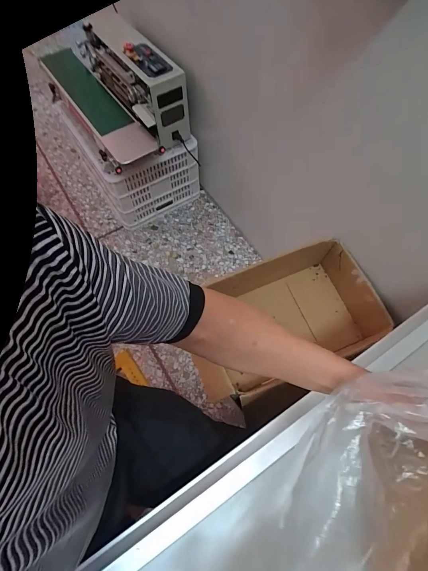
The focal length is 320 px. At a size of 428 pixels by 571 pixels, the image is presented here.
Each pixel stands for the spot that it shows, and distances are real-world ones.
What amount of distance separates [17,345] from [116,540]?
0.373 m

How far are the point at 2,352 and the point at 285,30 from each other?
0.589m

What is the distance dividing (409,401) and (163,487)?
1.269ft

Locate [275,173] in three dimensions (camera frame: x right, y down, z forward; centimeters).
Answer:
(23.0, -41.9, 118.6)

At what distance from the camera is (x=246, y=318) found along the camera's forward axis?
380 mm

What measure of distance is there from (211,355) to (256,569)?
22.7 cm

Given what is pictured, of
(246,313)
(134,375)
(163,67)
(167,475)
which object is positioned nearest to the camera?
(246,313)

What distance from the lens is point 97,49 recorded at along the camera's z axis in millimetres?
1211

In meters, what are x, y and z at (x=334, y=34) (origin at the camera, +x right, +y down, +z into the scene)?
(0.214, -0.444, 0.562)

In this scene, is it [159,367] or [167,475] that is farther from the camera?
[159,367]

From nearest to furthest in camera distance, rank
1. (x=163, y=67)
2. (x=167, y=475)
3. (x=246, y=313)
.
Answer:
(x=246, y=313)
(x=167, y=475)
(x=163, y=67)

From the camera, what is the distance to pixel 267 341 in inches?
15.23

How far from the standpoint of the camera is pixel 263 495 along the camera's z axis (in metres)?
0.394

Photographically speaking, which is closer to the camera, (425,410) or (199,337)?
(425,410)

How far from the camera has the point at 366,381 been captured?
0.332m

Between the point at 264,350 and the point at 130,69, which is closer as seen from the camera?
the point at 264,350

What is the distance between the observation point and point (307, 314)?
38.37 inches

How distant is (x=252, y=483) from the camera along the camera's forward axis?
0.415 m

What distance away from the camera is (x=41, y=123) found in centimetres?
188.0

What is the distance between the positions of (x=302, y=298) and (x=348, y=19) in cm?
67.3

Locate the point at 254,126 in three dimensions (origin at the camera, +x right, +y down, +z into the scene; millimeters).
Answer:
(122, -484, 968)

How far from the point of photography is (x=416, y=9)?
528 mm

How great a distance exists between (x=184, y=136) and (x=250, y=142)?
0.324 meters
